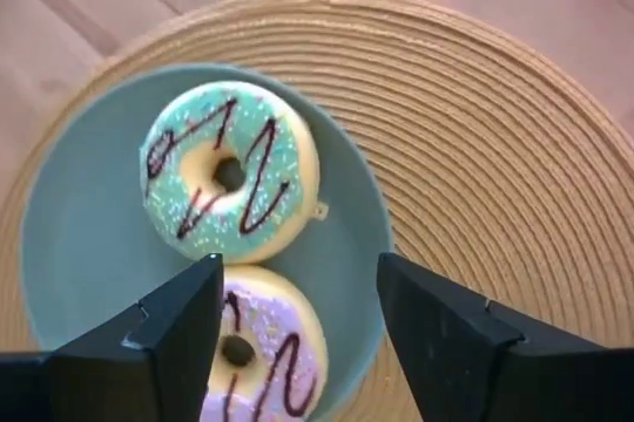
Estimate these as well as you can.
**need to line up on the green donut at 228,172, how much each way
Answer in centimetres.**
3cm to the left and 1cm up

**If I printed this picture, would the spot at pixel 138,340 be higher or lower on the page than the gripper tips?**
lower

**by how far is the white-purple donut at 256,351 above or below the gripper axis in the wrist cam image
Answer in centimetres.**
6cm down

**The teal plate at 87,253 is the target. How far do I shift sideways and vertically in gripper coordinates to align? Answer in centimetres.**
11cm to the left and 4cm down

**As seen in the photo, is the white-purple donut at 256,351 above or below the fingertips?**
below

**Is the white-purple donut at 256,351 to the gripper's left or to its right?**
left

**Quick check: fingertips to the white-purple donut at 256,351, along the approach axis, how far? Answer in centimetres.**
~4cm

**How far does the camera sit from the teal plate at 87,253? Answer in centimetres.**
~20cm

